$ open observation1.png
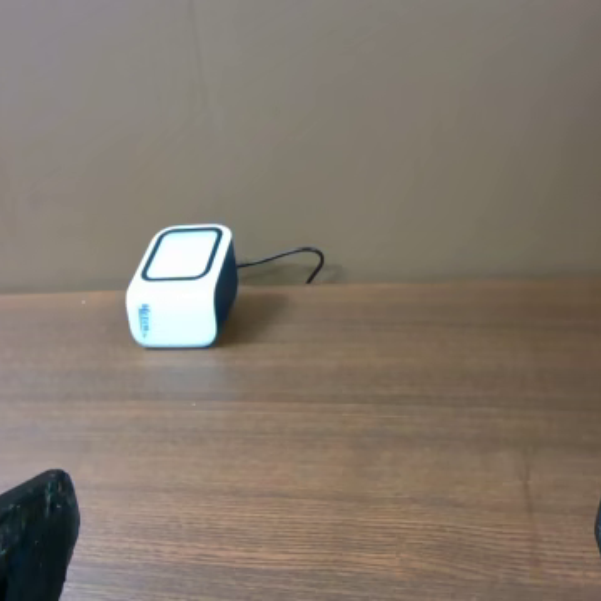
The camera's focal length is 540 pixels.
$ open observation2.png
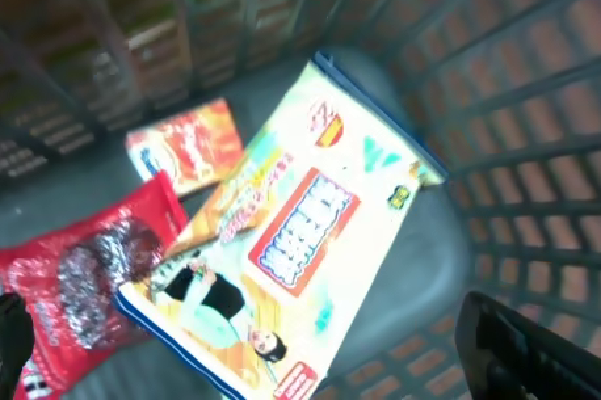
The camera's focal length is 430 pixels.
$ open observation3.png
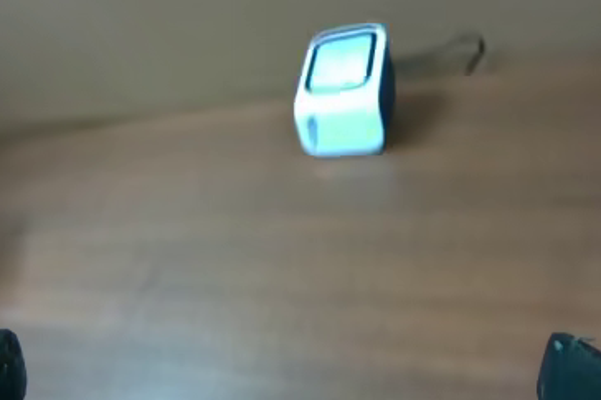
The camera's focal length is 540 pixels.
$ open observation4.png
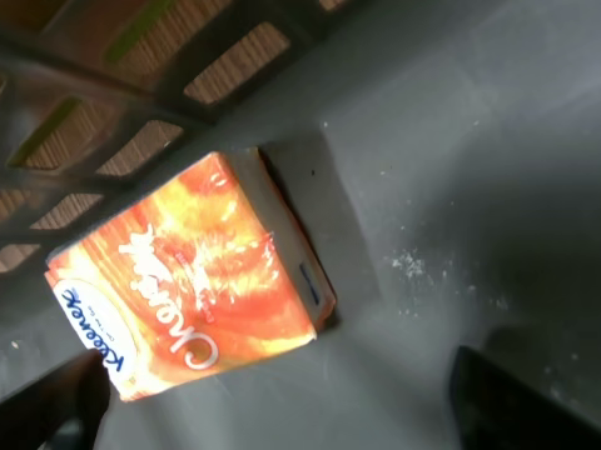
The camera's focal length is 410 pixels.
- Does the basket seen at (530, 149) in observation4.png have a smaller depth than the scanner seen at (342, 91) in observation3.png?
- yes
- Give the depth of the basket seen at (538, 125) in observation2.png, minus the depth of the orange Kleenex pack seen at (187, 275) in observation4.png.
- 13.7cm
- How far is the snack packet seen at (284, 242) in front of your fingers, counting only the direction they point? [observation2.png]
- 16.0cm
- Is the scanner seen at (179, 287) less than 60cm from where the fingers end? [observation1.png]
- yes
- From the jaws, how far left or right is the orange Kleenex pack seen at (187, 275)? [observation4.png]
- left: 2.1cm
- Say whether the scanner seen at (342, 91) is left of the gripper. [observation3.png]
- no
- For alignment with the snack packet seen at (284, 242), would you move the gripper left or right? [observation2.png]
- right
